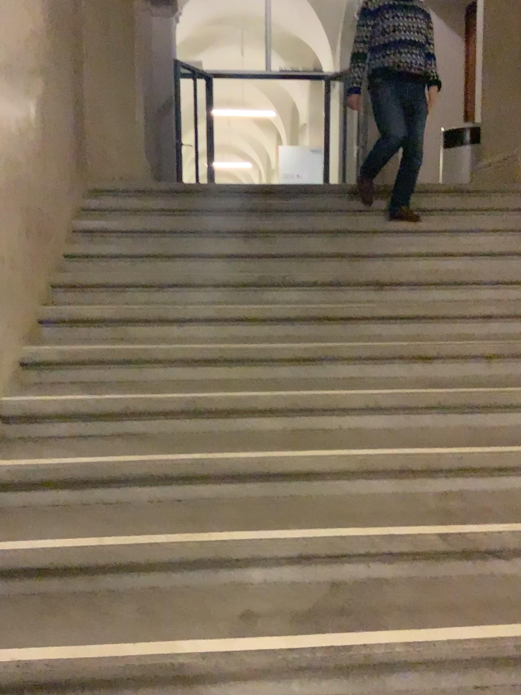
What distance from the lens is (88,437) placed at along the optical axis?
2.45 metres

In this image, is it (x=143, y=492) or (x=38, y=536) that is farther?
(x=143, y=492)

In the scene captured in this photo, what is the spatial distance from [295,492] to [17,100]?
2.00m

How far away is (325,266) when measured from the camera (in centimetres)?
361

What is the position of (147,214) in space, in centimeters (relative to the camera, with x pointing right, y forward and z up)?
(-74, 424, 86)

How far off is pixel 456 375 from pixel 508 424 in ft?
1.08

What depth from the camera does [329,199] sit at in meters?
4.60

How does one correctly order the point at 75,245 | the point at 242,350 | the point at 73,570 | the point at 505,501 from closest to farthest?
the point at 73,570 → the point at 505,501 → the point at 242,350 → the point at 75,245

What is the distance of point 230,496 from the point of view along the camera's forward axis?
2249 mm

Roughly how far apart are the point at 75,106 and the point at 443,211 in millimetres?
2505

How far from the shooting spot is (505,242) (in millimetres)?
3934

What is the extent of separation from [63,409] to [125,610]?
0.94 m

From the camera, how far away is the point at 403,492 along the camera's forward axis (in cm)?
228

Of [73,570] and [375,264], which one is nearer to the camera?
[73,570]

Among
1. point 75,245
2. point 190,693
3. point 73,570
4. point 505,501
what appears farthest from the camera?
point 75,245

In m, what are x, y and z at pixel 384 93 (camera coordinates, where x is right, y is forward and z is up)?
(0.78, 4.10, 1.59)

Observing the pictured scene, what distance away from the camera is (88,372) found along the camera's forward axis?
2782 mm

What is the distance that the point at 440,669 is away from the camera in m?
1.77

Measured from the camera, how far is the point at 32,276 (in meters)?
3.01

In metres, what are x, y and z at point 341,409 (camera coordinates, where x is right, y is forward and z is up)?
(0.33, 2.65, -0.25)

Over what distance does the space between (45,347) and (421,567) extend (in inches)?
71.6

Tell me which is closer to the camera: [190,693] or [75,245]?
[190,693]

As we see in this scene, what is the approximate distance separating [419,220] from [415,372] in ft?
5.70
